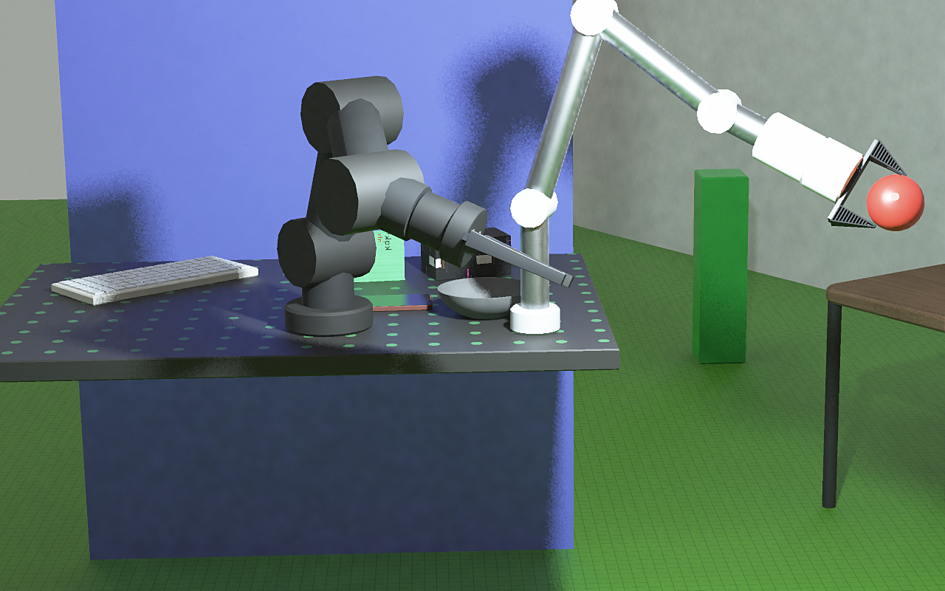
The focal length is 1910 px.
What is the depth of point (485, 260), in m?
3.050
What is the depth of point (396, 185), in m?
2.359
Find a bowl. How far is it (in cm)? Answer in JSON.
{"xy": [481, 296], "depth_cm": 285.4}
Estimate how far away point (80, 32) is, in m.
3.439
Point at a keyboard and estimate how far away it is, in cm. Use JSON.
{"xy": [153, 280], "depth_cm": 298.9}
